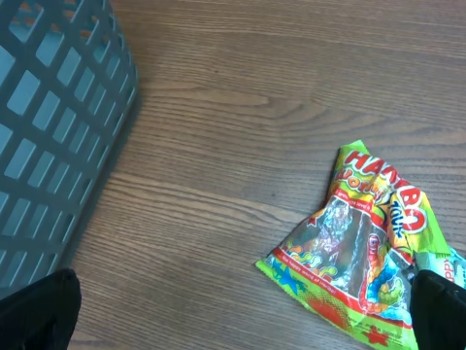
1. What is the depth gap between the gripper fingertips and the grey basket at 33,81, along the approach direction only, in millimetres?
133 mm
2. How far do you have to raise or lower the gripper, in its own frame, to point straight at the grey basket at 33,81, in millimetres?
up by 39 mm
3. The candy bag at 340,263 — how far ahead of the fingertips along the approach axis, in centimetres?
13.6 cm
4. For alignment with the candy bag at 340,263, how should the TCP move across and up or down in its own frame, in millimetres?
right by 84 mm / down by 112 mm
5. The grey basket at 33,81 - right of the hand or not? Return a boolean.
false
